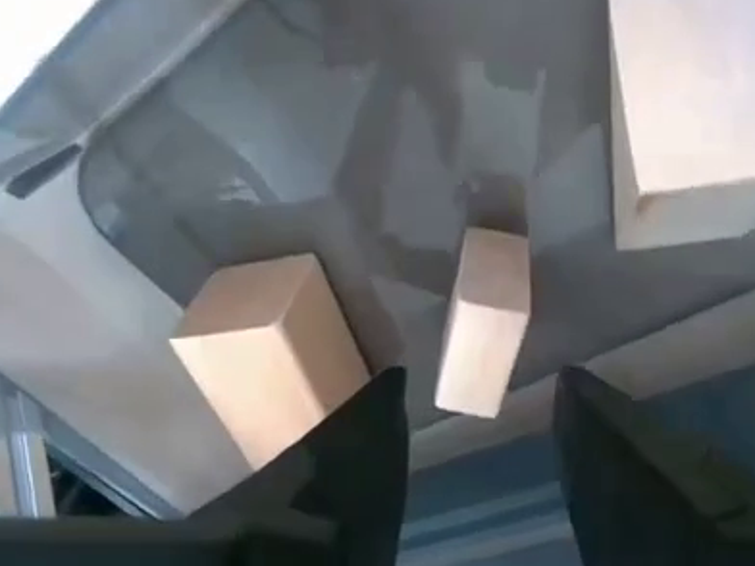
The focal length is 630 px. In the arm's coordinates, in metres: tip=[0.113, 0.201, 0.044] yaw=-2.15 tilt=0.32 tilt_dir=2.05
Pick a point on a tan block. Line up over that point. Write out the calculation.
Tan block: pixel (490, 303)
Where the gripper would land: (492, 341)
Offset right in the picture ≈ -0.001 m
Offset up in the picture ≈ 0.008 m
Picture right, in the arm's axes = (cos(yaw), sin(yaw)) = (cos(-2.15), sin(-2.15)) = (-0.547, -0.837)
Picture up, in the arm's axes = (-sin(yaw), cos(yaw)) = (0.837, -0.547)
Move = offset right × picture right + offset up × picture up = -0.001 × (-0.547, -0.837) + 0.008 × (0.837, -0.547) = (0.007, -0.004) m
New position = tip + move = (0.113, 0.201) + (0.007, -0.004) = (0.120, 0.197) m
Length of the move = √(0.007² + (-0.004)²) = 0.008 m
Lined up already (within 0.02 m)? 0.008 < 0.02, so yes
